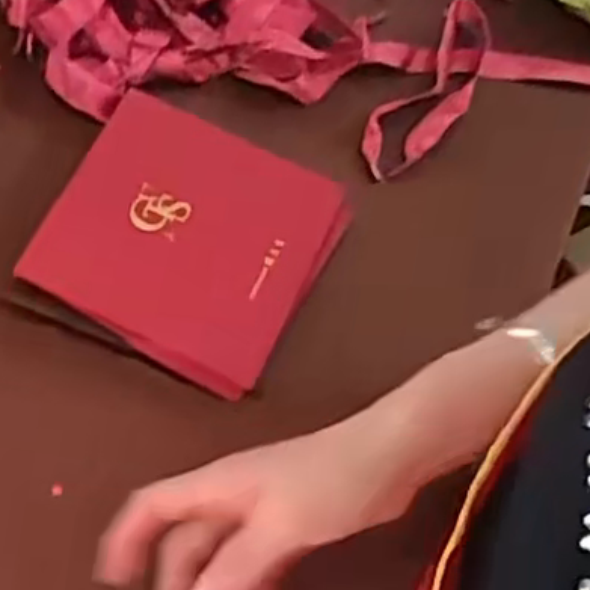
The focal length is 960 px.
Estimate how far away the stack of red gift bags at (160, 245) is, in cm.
52.4
